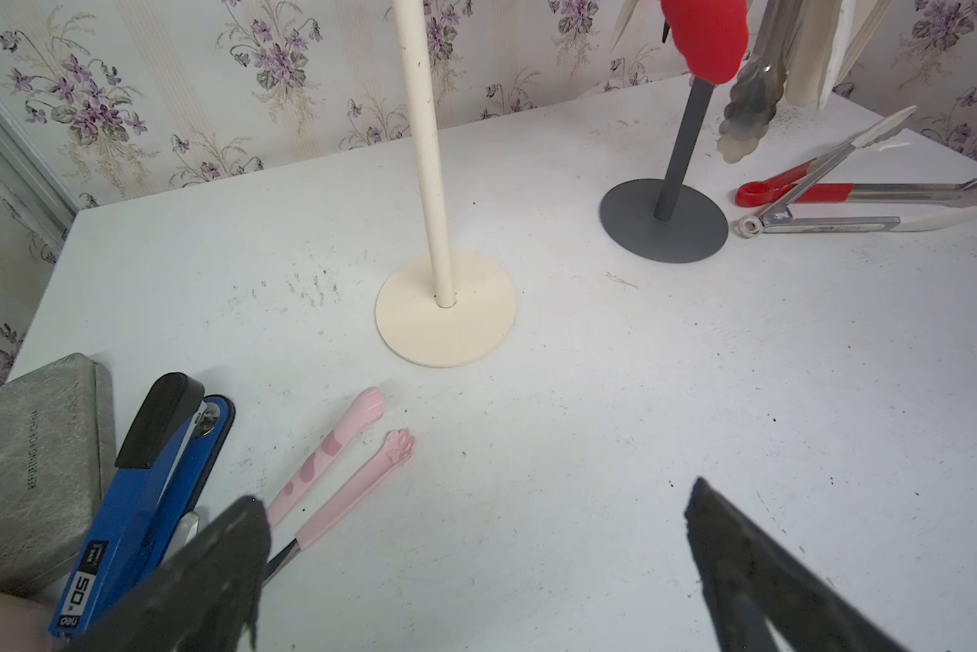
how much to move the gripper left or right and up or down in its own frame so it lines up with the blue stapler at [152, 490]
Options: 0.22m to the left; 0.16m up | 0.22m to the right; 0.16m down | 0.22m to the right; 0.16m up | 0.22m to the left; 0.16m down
0.22m to the left; 0.16m down
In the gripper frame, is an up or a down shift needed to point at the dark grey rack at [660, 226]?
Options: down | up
down
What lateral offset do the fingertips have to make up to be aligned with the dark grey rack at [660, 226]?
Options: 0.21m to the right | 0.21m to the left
0.21m to the right
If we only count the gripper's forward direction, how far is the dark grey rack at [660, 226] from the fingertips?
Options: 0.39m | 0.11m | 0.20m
0.39m
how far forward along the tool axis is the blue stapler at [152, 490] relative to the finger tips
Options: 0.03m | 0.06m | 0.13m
0.13m
